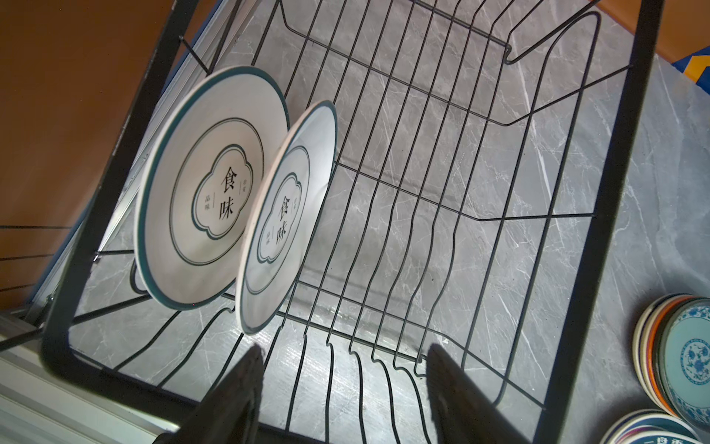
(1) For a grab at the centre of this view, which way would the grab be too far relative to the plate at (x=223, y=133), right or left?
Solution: right
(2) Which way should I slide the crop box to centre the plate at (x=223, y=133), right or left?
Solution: left
